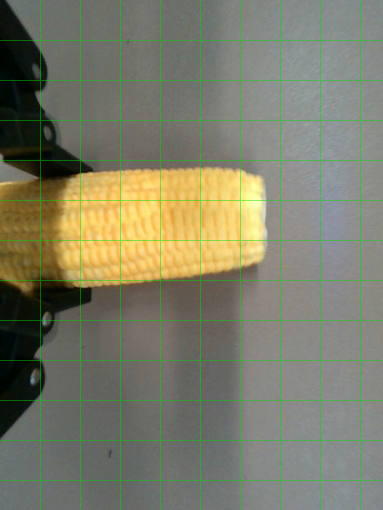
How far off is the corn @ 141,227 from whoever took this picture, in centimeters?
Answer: It's about 11.7 cm away.
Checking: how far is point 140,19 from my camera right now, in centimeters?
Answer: Approximately 16.1 cm.
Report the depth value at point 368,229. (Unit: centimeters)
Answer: About 13.5 cm from the camera.
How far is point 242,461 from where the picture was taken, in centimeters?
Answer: Somewhere near 14.5 cm.
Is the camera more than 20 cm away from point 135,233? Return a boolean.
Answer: false
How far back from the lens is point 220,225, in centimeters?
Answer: I'd say 11.5 cm.
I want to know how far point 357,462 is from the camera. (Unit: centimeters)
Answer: About 13.4 cm from the camera.
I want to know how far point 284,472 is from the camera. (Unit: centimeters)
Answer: 14.1 cm.
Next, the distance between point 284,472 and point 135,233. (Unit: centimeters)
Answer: Somewhere around 12.7 cm.
